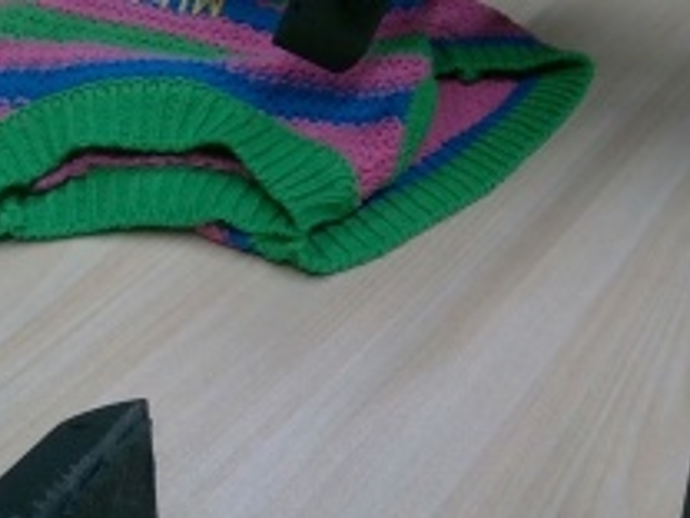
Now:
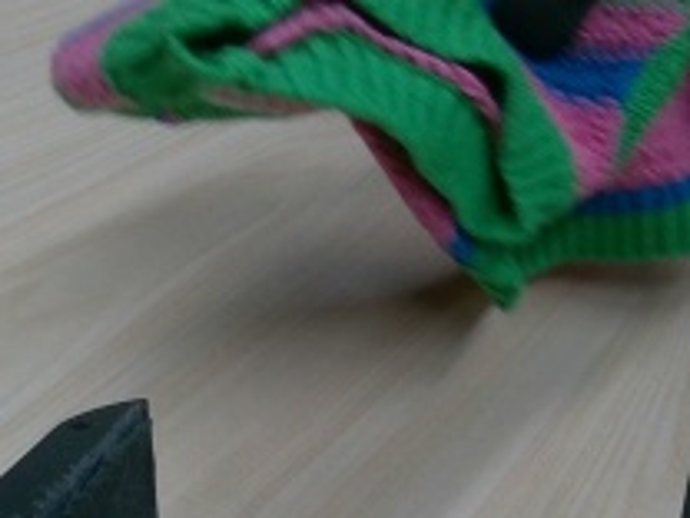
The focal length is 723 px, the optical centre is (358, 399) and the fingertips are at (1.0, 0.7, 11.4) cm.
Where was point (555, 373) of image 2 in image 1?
[557, 310]
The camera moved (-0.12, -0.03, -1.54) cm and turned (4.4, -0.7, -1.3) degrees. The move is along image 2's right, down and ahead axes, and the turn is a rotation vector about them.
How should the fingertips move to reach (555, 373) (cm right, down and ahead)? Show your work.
Same point in image 1: (557, 310)
Lens distortion: small, but there's too little parallax to triangulate reliably
Estimated depth ≈ 21.3 cm
Right of the camera = (x - centre x) · depth / focal length = (555 - 358) · 21.3 / 723 = 5.8 cm
Down from the camera = (y - centre y) · depth / focal length = (373 - 399) · 21.3 / 723 = -0.8 cm
From the fingertips = (right, down, depth) - fingertips = (5.8, -0.8, 21.3) - (1.0, 0.7, 11.4) = (4.8, -1.5, 9.9) cm
Is that point where the fingertips would close? no
